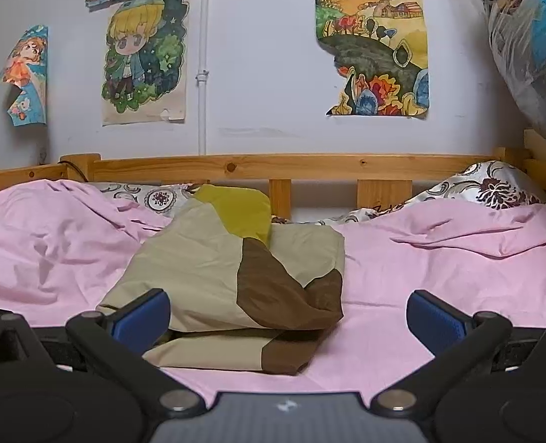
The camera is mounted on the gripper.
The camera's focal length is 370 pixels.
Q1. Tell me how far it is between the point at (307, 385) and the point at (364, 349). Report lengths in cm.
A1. About 8.4 cm.

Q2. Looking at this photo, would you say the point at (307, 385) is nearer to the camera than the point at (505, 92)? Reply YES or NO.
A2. YES.

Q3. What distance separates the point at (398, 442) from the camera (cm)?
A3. About 4.5 cm.

